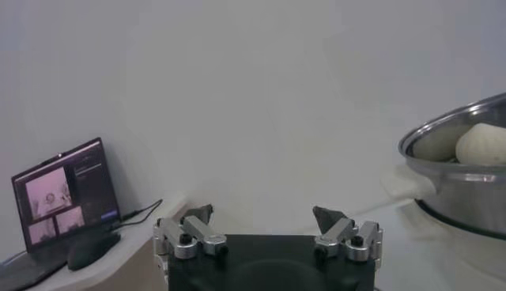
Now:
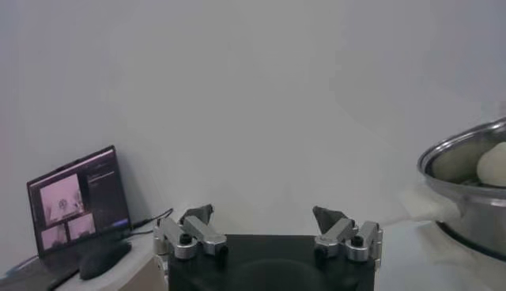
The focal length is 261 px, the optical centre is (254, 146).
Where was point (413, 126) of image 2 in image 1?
[397, 111]
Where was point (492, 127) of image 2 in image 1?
[469, 110]
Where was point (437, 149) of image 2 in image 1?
[418, 131]
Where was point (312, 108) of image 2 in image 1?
[299, 96]
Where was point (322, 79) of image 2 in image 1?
[309, 66]
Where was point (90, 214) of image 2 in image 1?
[78, 207]
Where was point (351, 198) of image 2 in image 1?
[338, 184]
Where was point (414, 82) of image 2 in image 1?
[398, 68]
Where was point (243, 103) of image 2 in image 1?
[230, 92]
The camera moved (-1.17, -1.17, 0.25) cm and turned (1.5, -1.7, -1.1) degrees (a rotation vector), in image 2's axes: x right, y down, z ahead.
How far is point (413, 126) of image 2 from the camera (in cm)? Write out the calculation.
In image 1: (397, 111)
Lens distortion: small
Without the rotation = (397, 111) rotated by (-1.5, 1.7, 1.1) degrees = (407, 120)
Parallax in x = 407 − 413 = -6 px, too small to triangulate
Depth by eye ≈ 60.7 cm
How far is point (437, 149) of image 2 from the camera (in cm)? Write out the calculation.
In image 1: (418, 131)
Lens distortion: small
Without the rotation = (418, 131) rotated by (-1.5, 1.7, 1.1) degrees = (429, 141)
Parallax in x = 429 − 437 = -8 px, too small to triangulate
Depth by eye ≈ 39.7 cm
